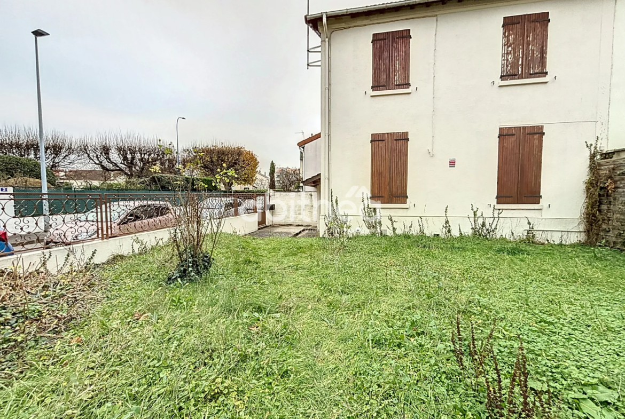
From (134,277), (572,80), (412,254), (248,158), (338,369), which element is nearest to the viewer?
(338,369)

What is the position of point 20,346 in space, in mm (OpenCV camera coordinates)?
(-2555, 1199, 2146)

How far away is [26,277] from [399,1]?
923 cm

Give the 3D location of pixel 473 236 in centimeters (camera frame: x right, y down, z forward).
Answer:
(418, 70, 639)

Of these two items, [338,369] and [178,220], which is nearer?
[338,369]

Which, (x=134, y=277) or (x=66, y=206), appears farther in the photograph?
(x=66, y=206)

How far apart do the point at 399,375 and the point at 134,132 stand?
20653 millimetres

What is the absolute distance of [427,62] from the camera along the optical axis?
6.73 metres

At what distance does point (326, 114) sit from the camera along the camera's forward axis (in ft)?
24.3

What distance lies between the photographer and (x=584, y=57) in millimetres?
5930

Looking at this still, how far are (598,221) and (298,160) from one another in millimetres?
28314

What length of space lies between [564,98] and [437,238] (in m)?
4.62

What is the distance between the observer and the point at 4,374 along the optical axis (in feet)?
6.14

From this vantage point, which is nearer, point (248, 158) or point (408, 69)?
point (408, 69)

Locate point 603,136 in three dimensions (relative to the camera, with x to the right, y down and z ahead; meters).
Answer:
(7.02, -1.77, 5.93)

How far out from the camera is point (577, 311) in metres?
2.58

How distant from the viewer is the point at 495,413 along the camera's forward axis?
1438 millimetres

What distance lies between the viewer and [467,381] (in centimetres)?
172

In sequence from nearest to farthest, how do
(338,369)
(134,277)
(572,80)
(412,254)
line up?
(338,369) → (134,277) → (412,254) → (572,80)

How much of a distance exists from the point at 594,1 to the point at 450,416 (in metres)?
9.52

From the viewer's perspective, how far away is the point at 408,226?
7.04 meters

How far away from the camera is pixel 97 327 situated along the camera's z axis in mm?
2432

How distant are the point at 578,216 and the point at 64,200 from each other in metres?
11.2
